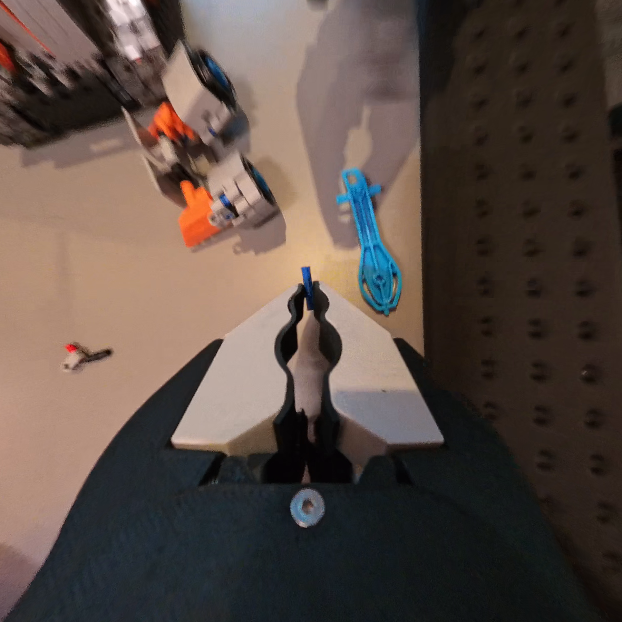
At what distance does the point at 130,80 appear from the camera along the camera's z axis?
0.613ft

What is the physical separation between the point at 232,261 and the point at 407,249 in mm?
118

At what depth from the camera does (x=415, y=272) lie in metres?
0.18

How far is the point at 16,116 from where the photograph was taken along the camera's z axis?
194mm

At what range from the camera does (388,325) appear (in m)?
0.17

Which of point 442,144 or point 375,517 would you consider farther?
point 442,144

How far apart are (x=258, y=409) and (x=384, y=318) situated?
0.12 metres

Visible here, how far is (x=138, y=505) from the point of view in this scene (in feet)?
0.17

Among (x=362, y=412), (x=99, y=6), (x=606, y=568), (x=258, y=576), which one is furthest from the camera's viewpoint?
(x=99, y=6)

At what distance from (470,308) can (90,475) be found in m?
0.17

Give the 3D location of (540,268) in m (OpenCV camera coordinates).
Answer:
(0.122, -0.022, 0.148)

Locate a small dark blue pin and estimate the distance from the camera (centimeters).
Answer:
(306, 275), 14.6 centimeters

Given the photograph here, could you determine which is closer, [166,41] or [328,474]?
[328,474]

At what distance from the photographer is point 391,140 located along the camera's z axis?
0.617ft

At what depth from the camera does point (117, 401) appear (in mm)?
193

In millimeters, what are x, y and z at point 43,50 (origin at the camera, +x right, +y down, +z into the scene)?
(-164, -160, 173)

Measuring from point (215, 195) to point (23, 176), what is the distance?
0.652 feet

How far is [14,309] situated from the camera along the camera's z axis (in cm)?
21.4
